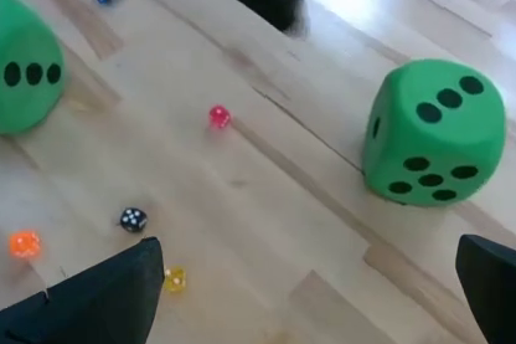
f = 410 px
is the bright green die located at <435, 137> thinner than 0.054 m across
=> no
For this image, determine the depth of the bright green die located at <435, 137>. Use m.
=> Roughly 0.252 m.
